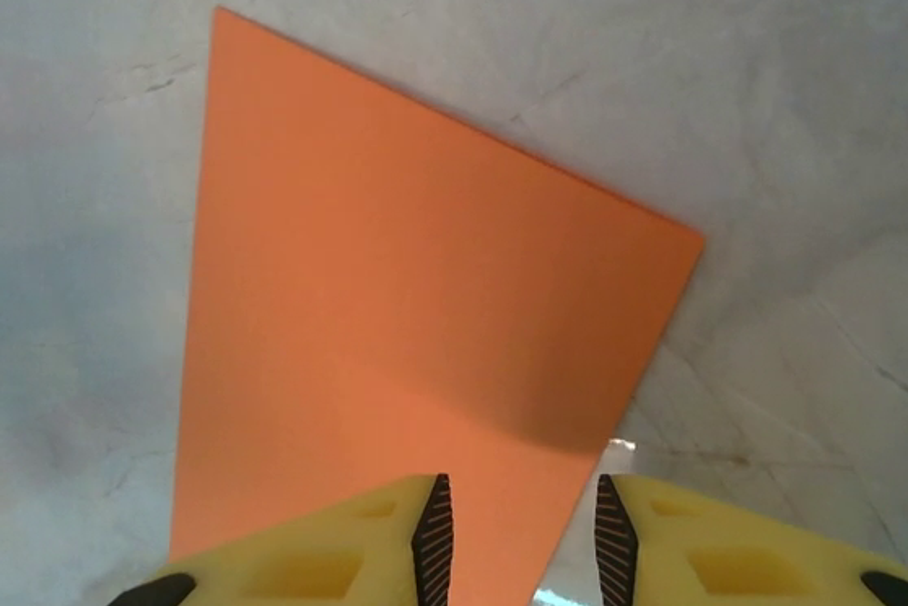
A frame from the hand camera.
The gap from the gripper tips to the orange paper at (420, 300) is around 4 cm.
